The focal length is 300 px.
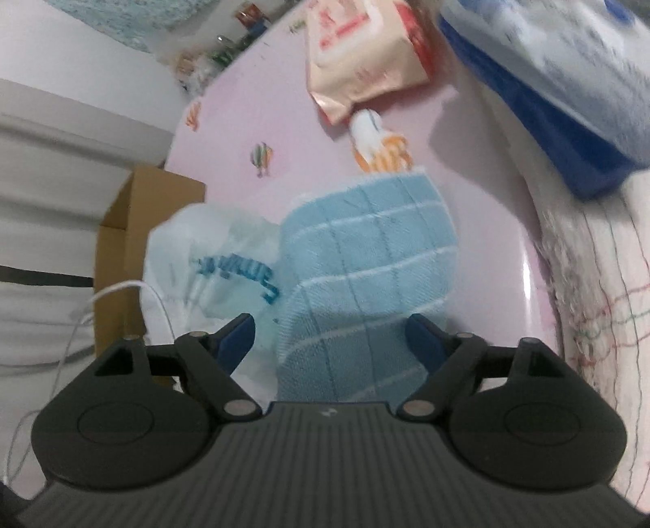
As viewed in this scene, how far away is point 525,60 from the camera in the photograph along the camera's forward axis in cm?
8.8

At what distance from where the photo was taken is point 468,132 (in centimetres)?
20.1

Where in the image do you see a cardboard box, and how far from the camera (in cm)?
(134,211), 33.2 cm

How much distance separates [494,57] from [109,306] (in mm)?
754

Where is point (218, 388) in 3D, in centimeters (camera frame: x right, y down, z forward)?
(-2.8, 3.0, 6.5)

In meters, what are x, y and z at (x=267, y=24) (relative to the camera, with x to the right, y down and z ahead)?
(-0.374, -1.362, 1.286)

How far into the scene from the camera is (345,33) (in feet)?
0.729

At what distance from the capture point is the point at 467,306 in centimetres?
19.4

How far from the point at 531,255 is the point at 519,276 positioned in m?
0.016

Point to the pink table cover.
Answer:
(251, 122)

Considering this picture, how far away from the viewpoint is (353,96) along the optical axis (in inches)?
9.40

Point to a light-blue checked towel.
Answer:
(366, 259)

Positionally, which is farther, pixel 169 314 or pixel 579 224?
pixel 169 314

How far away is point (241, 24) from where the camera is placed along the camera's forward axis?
1255mm

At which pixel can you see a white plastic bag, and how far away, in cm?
(211, 264), 24.4 cm

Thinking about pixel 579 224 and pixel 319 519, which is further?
pixel 579 224

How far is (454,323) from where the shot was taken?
199 millimetres

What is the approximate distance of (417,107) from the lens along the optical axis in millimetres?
229

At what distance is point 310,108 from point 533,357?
317mm

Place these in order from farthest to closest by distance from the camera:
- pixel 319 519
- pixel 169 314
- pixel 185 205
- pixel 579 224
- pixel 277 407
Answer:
pixel 185 205 → pixel 169 314 → pixel 579 224 → pixel 277 407 → pixel 319 519

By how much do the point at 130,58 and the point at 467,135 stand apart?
2068 mm
